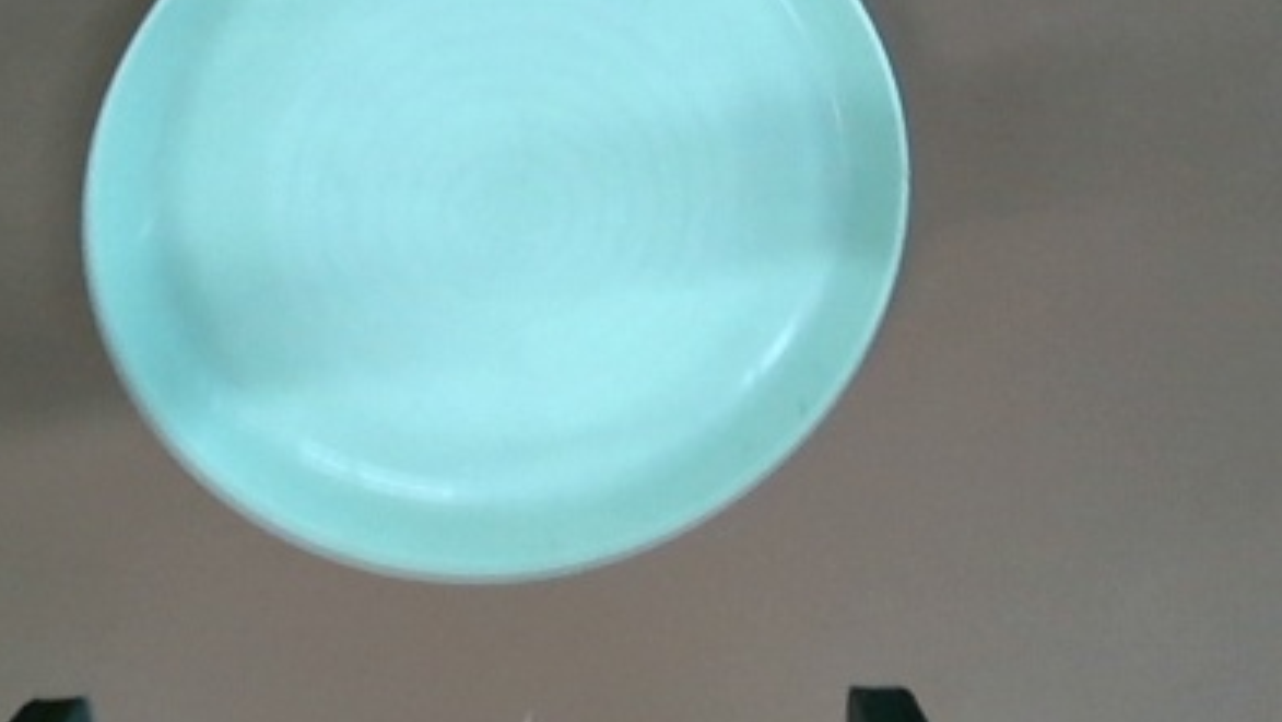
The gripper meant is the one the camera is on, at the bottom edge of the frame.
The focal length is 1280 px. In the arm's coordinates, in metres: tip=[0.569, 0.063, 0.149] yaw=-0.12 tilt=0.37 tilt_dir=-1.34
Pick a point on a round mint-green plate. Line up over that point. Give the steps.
Round mint-green plate: pixel (493, 208)
Spot straight below the gripper: (423, 234)
Error right in the picture ≈ 0.017 m
Error up in the picture ≈ 0.005 m
Picture right, in the arm's axes = (cos(yaw), sin(yaw)) = (cos(-0.12), sin(-0.12)) = (0.993, -0.120)
Picture up, in the arm's axes = (-sin(yaw), cos(yaw)) = (0.120, 0.993)
Move = error right · picture right + error up · picture up = 0.017 · (0.993, -0.120) + 0.005 · (0.120, 0.993) = (0.017, 0.003) m
Goal = tip + move = (0.569, 0.063) + (0.017, 0.003) = (0.586, 0.066) m
Length of the move = √(0.017² + 0.003²) = 0.017 m
Lined up before the move (within 0.02 m)? 0.017 < 0.02, so yes
